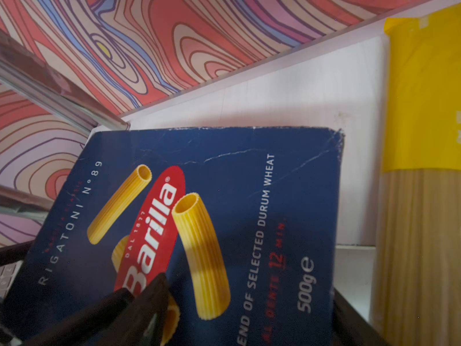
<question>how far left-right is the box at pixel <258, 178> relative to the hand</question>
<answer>Right 14 millimetres</answer>
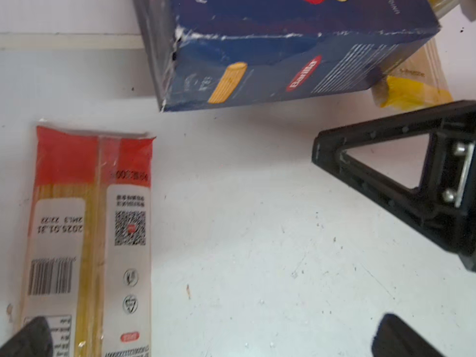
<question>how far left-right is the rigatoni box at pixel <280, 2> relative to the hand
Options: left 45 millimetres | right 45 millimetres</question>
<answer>right 45 millimetres</answer>
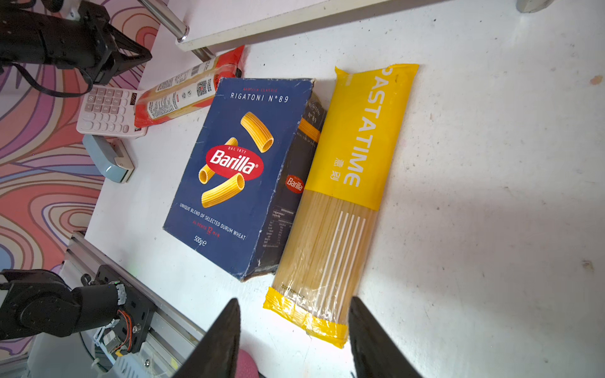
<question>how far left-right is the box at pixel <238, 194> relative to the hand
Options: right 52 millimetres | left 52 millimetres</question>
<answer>left 52 millimetres</answer>
